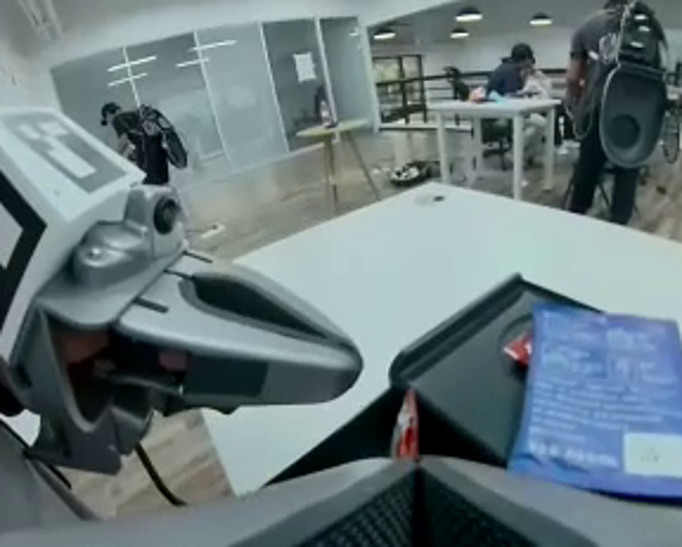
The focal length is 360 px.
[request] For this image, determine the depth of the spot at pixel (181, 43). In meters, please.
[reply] It's 4.551 m away.
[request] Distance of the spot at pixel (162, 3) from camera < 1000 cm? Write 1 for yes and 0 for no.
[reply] 1
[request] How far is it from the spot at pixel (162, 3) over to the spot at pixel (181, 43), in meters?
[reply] Around 0.631 m, point to point.
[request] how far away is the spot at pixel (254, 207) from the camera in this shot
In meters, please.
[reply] 3.885 m, roughly.
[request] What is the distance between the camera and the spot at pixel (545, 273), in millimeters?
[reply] Maybe 387 mm.
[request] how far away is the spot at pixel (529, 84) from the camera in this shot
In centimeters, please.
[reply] That's 253.6 cm.
